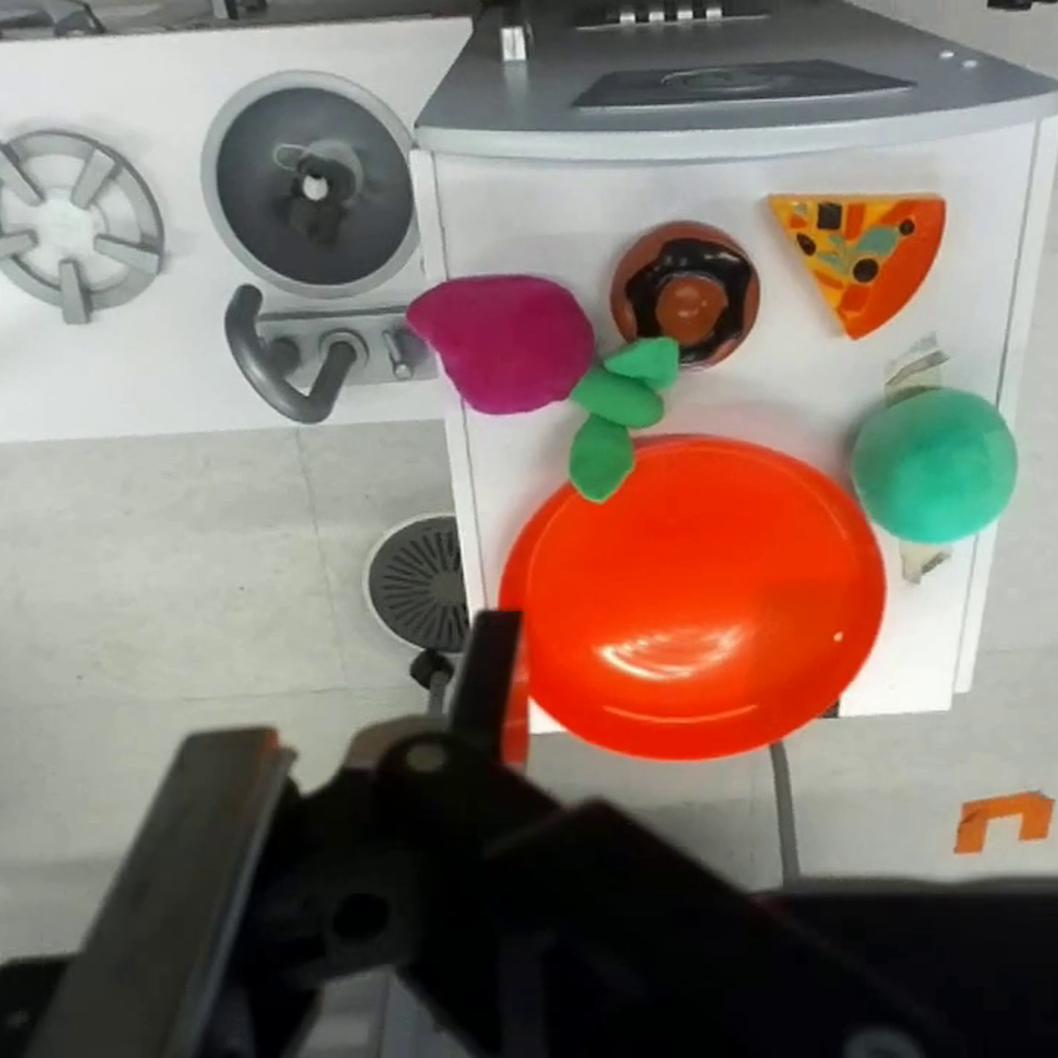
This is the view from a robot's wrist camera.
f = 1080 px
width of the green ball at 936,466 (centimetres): 6.8
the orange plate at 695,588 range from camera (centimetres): 53.0
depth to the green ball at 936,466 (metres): 0.444
